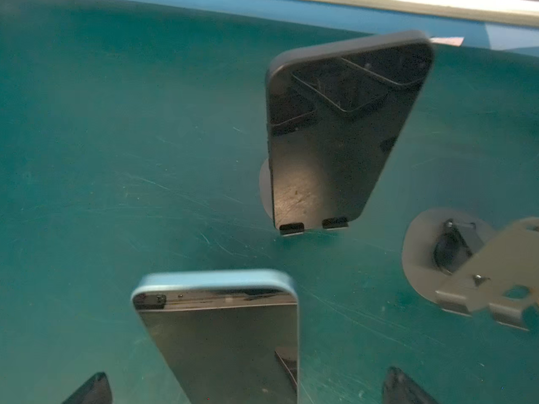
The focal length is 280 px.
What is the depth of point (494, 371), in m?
0.224
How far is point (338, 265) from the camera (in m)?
0.255
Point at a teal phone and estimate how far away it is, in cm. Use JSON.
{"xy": [220, 319], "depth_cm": 12.3}
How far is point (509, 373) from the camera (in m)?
0.222
